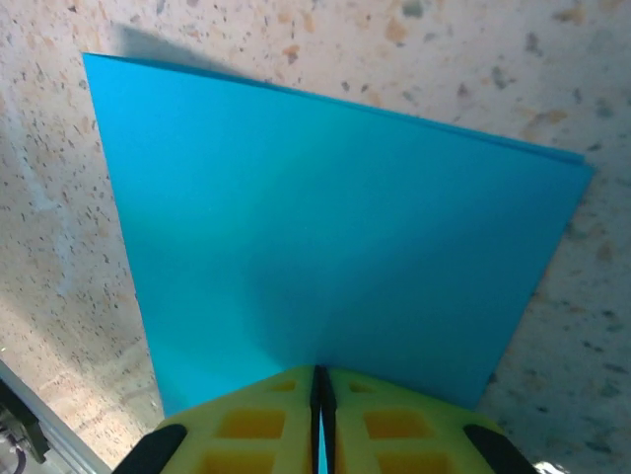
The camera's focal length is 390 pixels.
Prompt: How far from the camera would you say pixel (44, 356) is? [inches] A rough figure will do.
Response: About 9 in from the camera.

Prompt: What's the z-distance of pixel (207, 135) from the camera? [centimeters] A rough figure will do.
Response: Maybe 8 cm.

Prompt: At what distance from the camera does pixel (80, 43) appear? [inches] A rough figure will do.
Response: Maybe 4 in.

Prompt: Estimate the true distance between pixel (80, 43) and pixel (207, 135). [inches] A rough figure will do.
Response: Looks like 2 in.

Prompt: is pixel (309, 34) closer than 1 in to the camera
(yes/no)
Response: no

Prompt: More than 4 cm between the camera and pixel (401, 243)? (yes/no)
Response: yes

